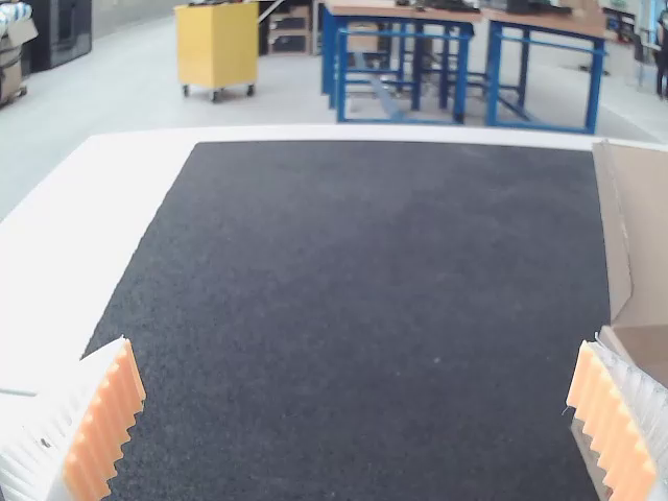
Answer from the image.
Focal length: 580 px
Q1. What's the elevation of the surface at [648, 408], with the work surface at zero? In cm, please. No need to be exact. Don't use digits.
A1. Twenty centimetres

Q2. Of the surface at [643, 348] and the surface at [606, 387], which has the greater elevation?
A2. The surface at [606, 387]

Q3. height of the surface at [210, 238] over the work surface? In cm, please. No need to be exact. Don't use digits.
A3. Zero centimetres

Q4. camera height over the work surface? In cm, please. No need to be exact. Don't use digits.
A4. Twenty-seven centimetres

